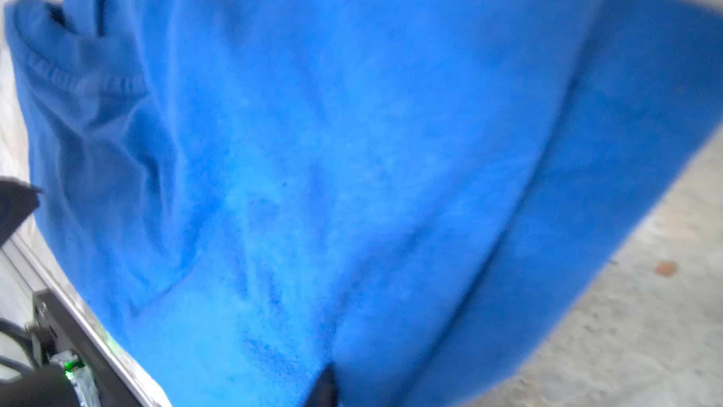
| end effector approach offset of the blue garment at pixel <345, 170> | 1.4 centimetres. |
